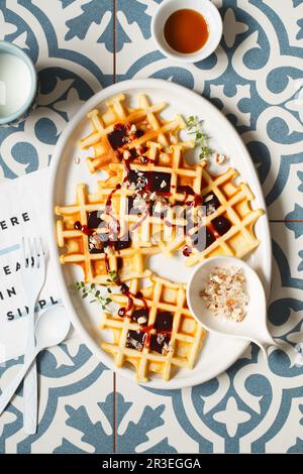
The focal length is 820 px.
The picture puts the thyme sprig at (198, 136) at a depth of 31.8 in.
The vector from the thyme sprig at (198, 136) to the metal fork at (31, 291) has a length of 8.9 in.
The scene depth at pixel (277, 54) is 32.6 in.
The estimated depth of the white ceramic spoon at (251, 310) from the camera is 31.3 in.
The metal fork sits 32.4 in from the camera.
